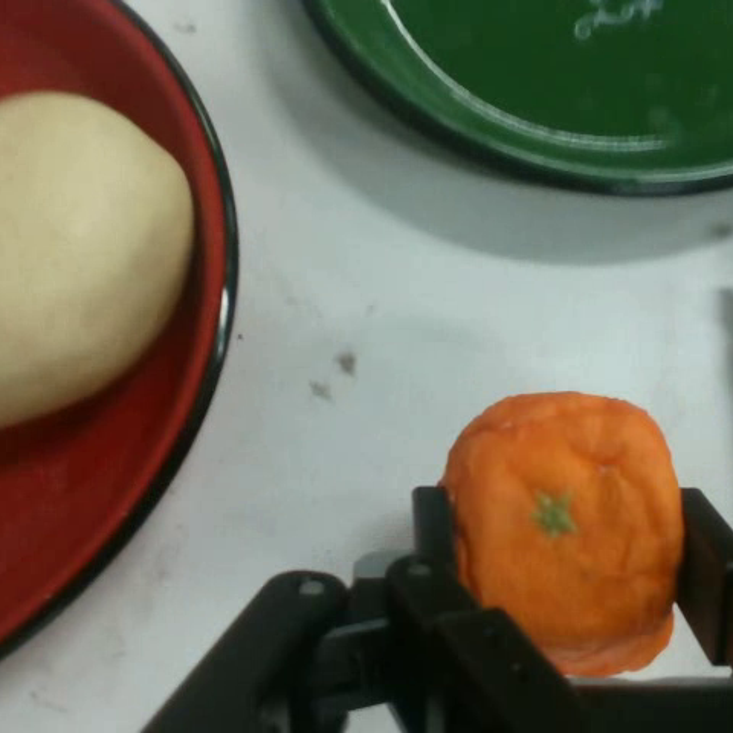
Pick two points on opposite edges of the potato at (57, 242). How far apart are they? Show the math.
Real span ≈ 8.4 cm
Opposite edges: (57, 93), (57, 410)
Span in the image = 410 − 93 = 317 px
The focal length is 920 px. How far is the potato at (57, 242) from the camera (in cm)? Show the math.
Depth = focal length × real span ÷ span in the image = 920 × 8.4 ÷ 317 = 24.4 cm
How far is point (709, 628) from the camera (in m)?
0.152
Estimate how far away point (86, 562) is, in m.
0.221
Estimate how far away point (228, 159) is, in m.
0.304
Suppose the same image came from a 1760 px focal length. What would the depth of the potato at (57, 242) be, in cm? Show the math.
Depth = focal length × real span ÷ span in the image = 1760 × 8.4 ÷ 317 = 46.6 cm
